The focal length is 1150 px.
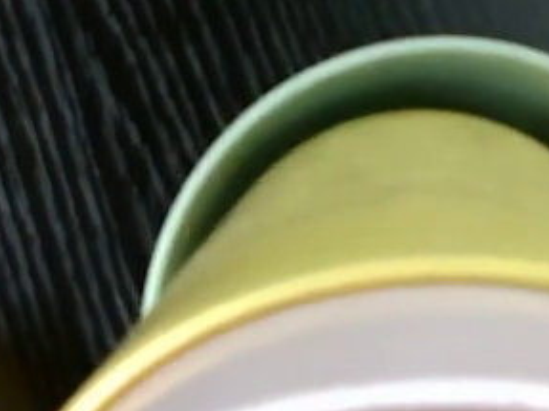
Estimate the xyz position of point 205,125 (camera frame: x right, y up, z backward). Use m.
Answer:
(-0.017, 0.020, -0.280)

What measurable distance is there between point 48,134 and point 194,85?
0.123 feet

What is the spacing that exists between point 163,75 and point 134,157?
21 mm

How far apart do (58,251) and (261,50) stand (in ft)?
0.23

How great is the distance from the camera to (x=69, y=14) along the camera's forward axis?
279mm

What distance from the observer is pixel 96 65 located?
280mm

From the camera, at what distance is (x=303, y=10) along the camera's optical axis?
0.28 metres

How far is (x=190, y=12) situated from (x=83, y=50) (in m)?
0.03

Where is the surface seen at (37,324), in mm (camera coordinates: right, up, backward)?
(-57, -29, -283)

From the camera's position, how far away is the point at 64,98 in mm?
281

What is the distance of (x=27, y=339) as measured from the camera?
0.929 feet

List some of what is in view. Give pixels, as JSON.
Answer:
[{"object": "yellow cup", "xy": [439, 199]}]

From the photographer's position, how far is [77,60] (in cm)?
28.0

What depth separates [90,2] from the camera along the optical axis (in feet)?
0.91

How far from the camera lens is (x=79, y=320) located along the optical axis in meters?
0.28
